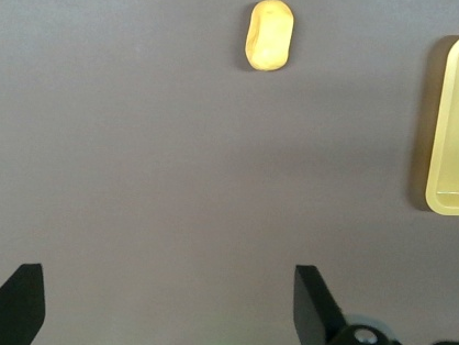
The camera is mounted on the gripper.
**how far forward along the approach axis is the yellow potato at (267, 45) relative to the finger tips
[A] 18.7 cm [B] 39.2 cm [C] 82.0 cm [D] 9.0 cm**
B

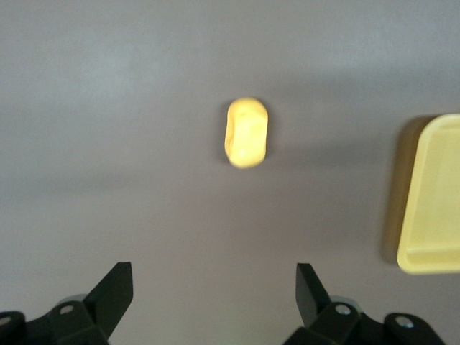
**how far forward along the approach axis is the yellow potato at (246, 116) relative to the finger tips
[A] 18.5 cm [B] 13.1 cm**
A

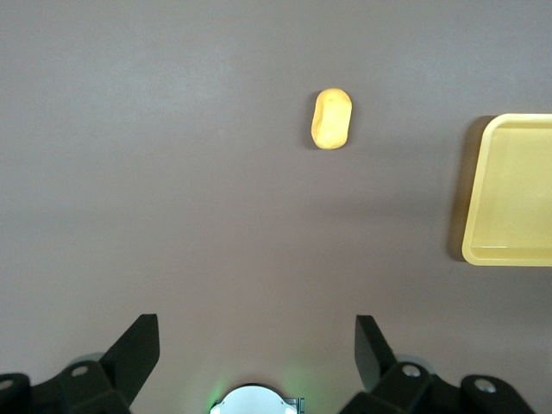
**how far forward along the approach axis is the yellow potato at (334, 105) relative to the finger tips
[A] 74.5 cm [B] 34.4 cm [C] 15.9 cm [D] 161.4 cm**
B

